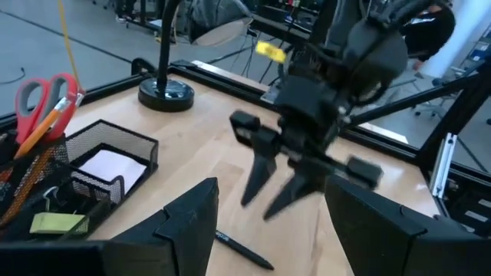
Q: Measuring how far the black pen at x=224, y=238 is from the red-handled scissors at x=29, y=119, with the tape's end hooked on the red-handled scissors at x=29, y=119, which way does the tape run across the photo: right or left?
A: Right
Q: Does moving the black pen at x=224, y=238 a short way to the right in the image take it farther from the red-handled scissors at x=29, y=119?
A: Yes
